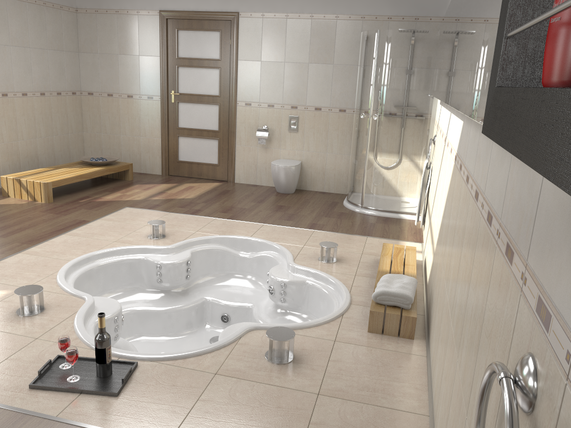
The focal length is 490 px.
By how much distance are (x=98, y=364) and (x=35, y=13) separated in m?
5.21

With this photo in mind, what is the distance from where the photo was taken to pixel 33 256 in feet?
12.1

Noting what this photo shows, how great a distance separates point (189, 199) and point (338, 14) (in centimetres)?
276

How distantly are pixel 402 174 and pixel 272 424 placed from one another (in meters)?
3.64

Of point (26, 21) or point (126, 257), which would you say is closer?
point (126, 257)

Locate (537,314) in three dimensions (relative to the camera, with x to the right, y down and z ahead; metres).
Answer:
(0.42, 0.17, 0.83)

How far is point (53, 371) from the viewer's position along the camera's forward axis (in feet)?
7.54

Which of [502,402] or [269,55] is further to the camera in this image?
[269,55]

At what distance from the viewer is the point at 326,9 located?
19.0 feet

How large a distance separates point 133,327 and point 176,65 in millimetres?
3836

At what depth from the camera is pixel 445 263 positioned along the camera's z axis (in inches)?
93.6

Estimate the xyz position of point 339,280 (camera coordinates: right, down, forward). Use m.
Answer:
(0.39, 0.48, 3.56)

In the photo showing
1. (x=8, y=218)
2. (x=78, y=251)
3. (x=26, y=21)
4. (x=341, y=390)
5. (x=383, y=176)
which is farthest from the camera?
(x=26, y=21)

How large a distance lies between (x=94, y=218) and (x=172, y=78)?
8.41ft

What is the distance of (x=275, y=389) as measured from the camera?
227 centimetres

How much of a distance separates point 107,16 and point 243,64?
77.1 inches

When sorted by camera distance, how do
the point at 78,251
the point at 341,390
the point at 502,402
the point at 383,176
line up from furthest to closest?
the point at 383,176
the point at 78,251
the point at 341,390
the point at 502,402

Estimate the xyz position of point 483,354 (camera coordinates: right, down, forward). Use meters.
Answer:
(0.49, 0.35, 1.23)

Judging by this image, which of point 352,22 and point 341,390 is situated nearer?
point 341,390

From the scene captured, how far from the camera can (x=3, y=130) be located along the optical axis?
5.62m

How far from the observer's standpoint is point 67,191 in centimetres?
566

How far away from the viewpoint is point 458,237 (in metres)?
2.00

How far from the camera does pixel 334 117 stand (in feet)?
20.0
